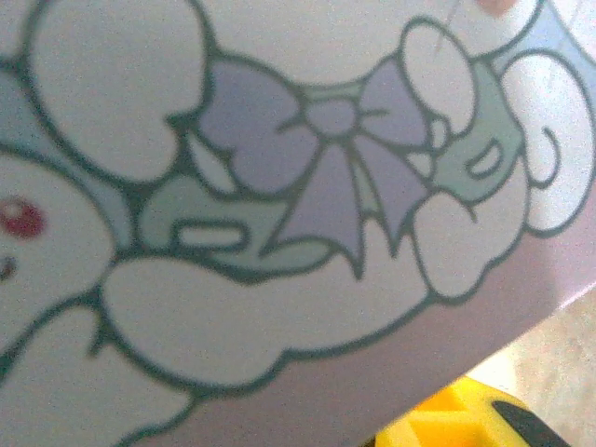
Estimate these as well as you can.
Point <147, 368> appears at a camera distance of 3.8 cm.
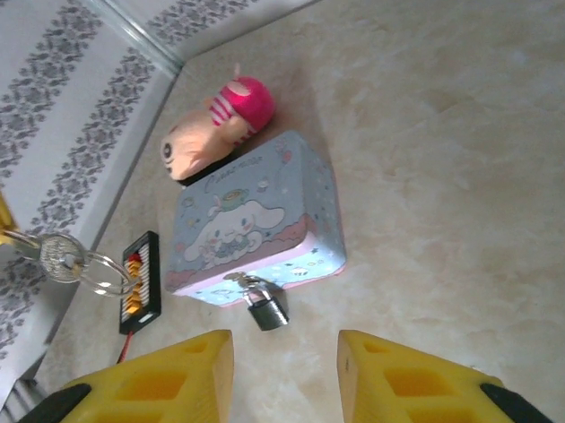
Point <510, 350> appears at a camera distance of 22.7 cm.
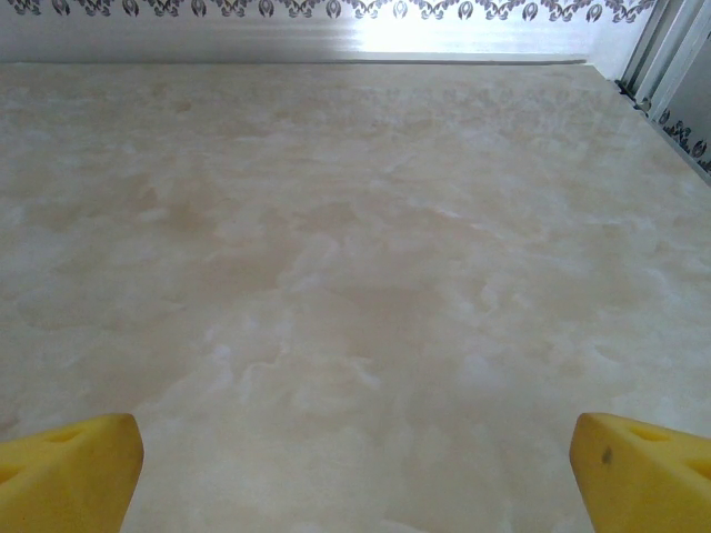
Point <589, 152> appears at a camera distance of 31.5 cm.
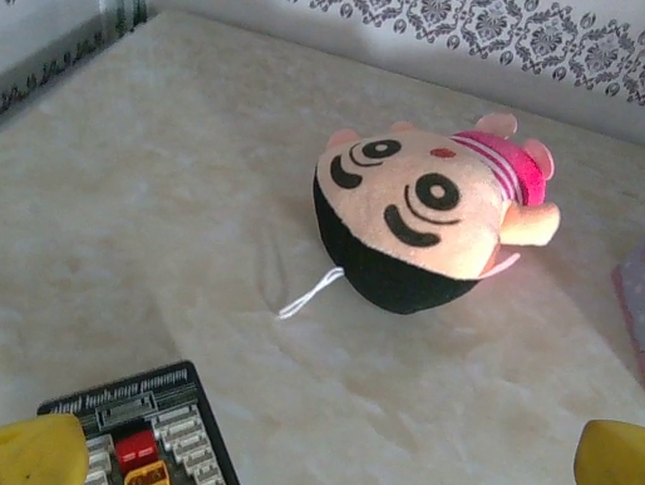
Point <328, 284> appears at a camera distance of 31.0 cm.
